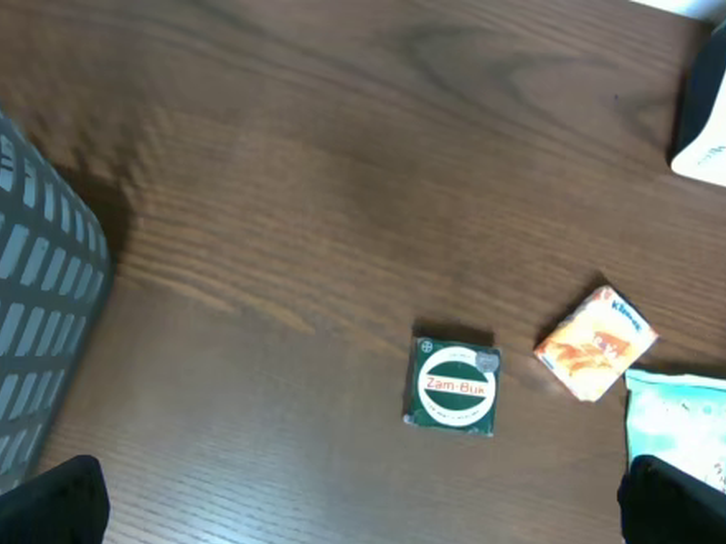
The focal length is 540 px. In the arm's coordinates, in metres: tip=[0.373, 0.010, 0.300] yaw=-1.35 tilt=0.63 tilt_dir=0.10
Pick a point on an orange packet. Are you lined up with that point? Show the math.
Orange packet: pixel (603, 338)
Spot straight below the gripper: (320, 412)
Error right in the picture: about 0.203 m
Error up in the picture: about 0.054 m
Picture right, in the arm's axes = (cos(yaw), sin(yaw)) = (cos(-1.35), sin(-1.35)) = (0.219, -0.976)
Picture up, in the arm's axes = (-sin(yaw), cos(yaw)) = (0.976, 0.219)
Move = error right * picture right + error up * picture up = 0.203 * (0.219, -0.976) + 0.054 * (0.976, 0.219) = (0.097, -0.186) m
Target = tip + move = (0.373, 0.010) + (0.097, -0.186) = (0.470, -0.176) m
Distance to move = sqrt(0.097^2 + (-0.186)^2) = 0.210 m
Lined up (within 0.02 m)? 0.210 >= 0.02, so no
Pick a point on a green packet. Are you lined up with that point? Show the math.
Green packet: pixel (702, 419)
Spot straight below the gripper: (320, 412)
Error right in the picture: about 0.275 m
Error up in the picture: about -0.003 m
Picture right, in the arm's axes = (cos(yaw), sin(yaw)) = (cos(-1.35), sin(-1.35)) = (0.219, -0.976)
Picture up, in the arm's axes = (-sin(yaw), cos(yaw)) = (0.976, 0.219)
Move = error right * picture right + error up * picture up = 0.275 * (0.219, -0.976) + (-0.003) * (0.976, 0.219) = (0.057, -0.269) m
Target = tip + move = (0.373, 0.010) + (0.057, -0.269) = (0.430, -0.259) m
Distance to move = sqrt(0.057^2 + (-0.269)^2) = 0.275 m
Lined up (within 0.02 m)? 0.275 >= 0.02, so no
